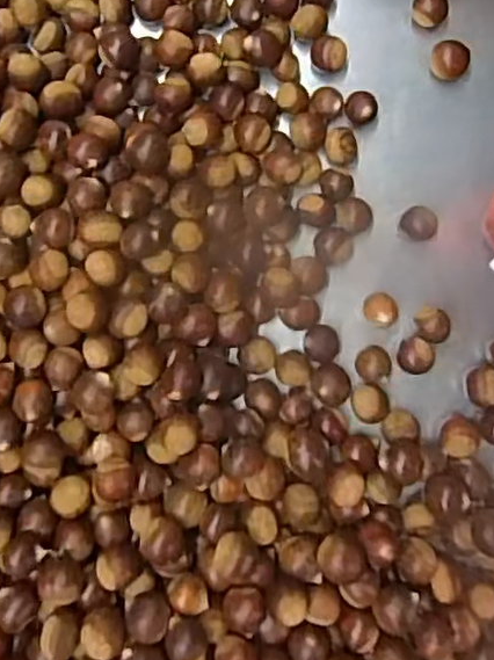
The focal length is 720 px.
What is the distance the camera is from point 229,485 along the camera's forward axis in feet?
1.41

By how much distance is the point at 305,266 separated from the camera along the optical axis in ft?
1.44

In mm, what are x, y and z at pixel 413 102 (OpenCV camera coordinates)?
(108, -147, 454)

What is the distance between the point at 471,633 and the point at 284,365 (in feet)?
0.57

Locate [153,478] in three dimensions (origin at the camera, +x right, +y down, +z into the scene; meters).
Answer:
(-0.053, 0.078, 0.425)

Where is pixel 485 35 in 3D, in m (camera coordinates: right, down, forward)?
(0.155, -0.191, 0.451)

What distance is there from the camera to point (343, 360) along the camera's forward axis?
0.46 m

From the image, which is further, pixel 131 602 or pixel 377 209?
pixel 377 209

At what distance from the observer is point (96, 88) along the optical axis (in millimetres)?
420

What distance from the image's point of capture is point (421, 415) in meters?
0.47

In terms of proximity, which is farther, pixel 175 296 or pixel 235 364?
pixel 235 364

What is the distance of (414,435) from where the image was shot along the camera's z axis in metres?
0.44

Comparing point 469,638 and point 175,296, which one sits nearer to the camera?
point 175,296

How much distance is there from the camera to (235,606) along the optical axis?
423mm

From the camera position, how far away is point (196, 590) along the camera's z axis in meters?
0.42

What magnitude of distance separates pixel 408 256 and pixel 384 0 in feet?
0.56

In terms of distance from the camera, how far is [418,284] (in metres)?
0.46

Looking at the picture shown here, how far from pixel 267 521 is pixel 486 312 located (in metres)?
0.18

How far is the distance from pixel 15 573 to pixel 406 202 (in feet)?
1.02

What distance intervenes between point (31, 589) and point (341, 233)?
25.9 centimetres

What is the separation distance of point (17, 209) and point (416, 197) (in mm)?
248
